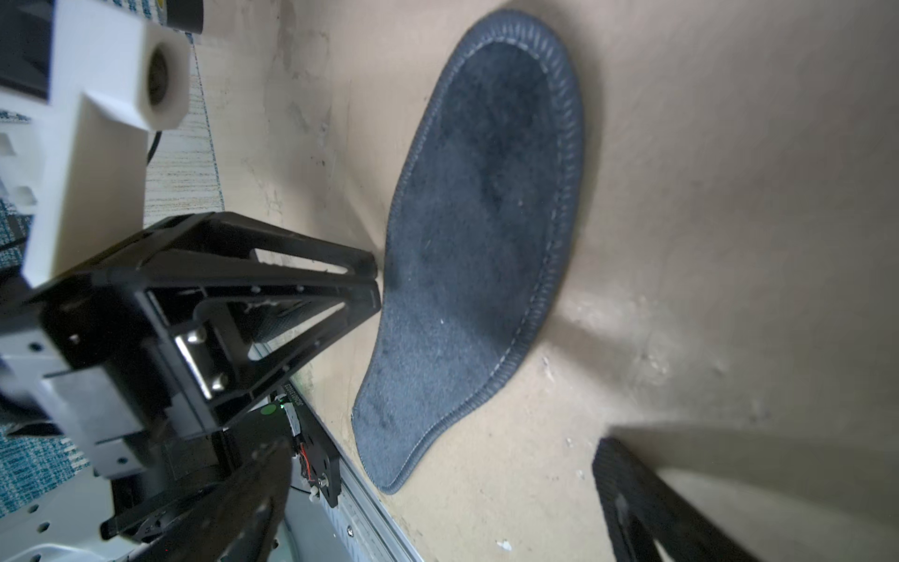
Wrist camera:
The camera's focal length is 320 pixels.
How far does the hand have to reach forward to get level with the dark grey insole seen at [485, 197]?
To be level with the dark grey insole seen at [485, 197], the gripper must still advance 45 millimetres.
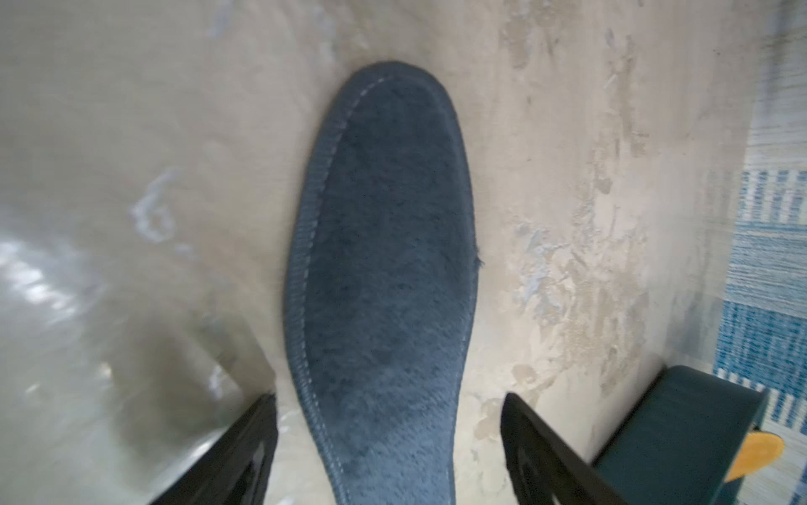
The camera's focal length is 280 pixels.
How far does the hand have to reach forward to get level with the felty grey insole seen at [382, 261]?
To be level with the felty grey insole seen at [382, 261], the gripper must still advance 16 millimetres.
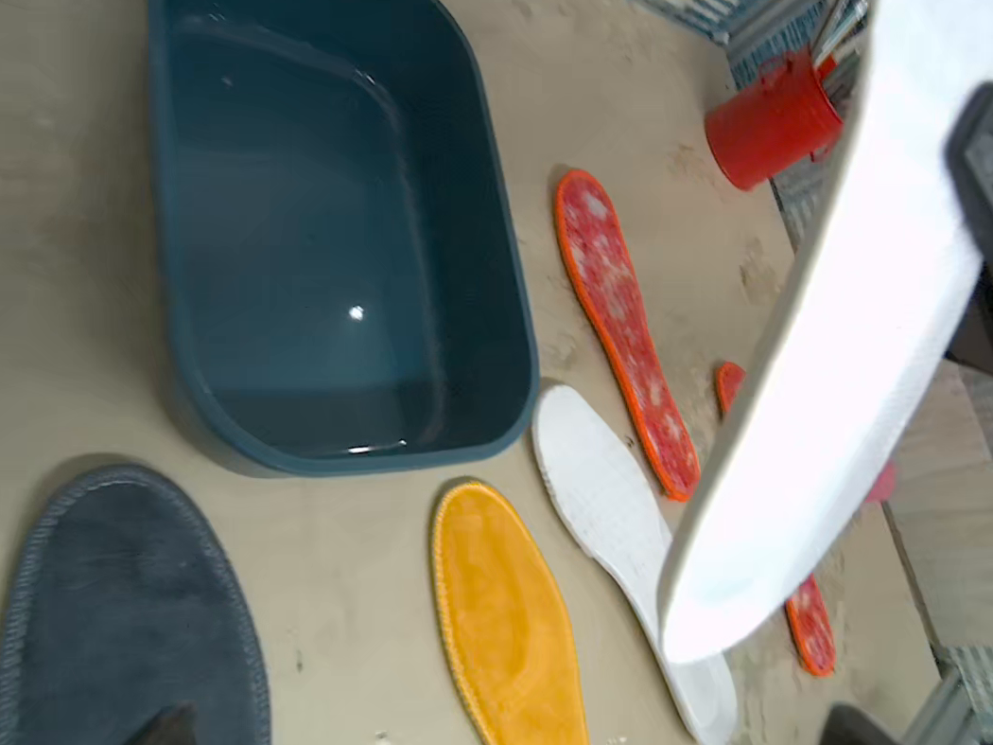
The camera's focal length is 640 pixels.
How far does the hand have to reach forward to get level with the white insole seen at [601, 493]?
To be level with the white insole seen at [601, 493], the gripper must still advance 266 millimetres.
